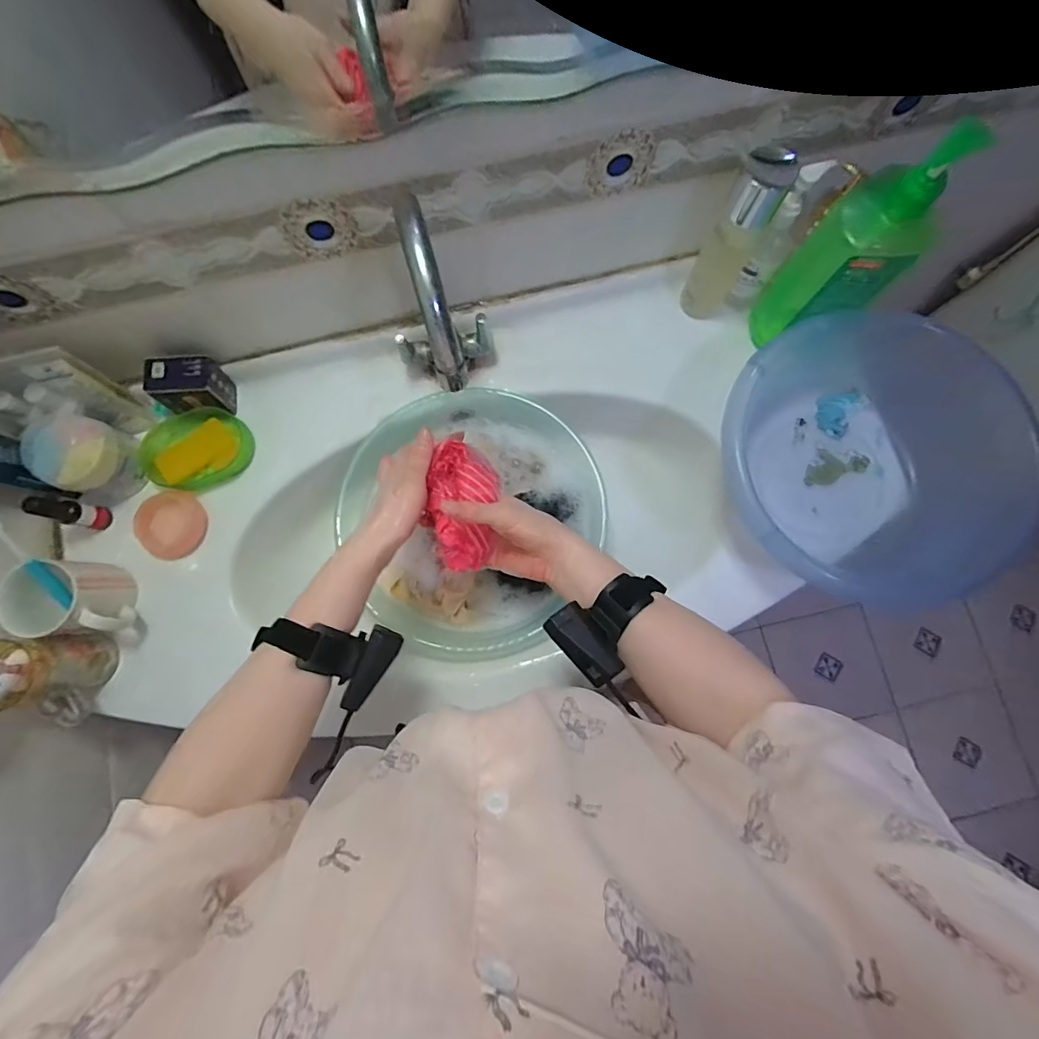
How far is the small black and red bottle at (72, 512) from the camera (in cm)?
54.7
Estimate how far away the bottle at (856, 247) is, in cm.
48.4
